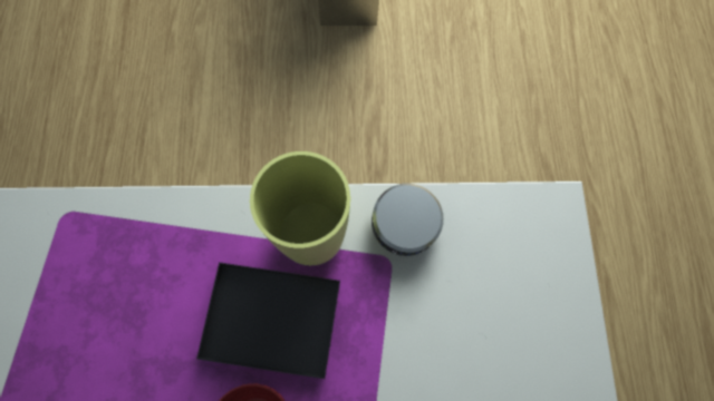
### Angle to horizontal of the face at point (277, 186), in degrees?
88

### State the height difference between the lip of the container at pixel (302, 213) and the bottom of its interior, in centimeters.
14.8

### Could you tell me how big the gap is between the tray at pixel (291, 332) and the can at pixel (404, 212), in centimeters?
6.6

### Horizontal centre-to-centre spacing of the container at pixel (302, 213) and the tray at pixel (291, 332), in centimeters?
11.2

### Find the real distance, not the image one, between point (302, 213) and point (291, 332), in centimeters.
14.3

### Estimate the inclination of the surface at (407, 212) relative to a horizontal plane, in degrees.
0

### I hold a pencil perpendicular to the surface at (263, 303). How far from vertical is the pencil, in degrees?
0

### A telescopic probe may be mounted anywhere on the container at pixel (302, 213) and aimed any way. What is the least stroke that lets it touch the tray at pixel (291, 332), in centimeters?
1.3

